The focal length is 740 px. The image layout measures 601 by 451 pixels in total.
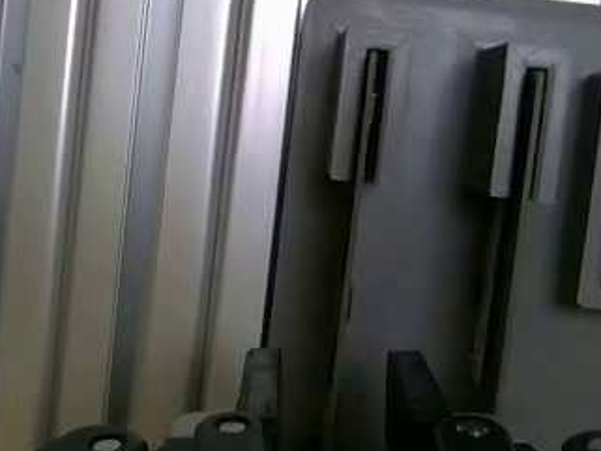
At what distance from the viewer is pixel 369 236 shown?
192 millimetres

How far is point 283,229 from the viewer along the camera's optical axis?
195 mm

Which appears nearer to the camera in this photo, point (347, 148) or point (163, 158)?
point (347, 148)

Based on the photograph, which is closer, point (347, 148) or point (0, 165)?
point (347, 148)

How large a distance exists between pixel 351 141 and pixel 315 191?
2.5cm

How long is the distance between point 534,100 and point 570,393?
0.082m

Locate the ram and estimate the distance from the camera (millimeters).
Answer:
(375, 105), 168 millimeters

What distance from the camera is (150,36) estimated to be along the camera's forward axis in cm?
19.0

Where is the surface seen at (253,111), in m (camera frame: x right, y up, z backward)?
(-0.012, 0.030, -0.192)

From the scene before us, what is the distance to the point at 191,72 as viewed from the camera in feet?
0.625

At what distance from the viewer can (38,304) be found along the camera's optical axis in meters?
0.197

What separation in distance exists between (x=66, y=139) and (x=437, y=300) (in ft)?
0.348

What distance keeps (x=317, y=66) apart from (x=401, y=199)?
0.041 m

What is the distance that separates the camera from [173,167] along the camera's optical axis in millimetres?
194

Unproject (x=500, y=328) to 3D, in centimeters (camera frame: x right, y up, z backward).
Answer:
(4.8, -2.4, -18.1)

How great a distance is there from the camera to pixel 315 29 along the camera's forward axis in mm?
187

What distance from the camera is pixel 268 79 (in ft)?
0.627
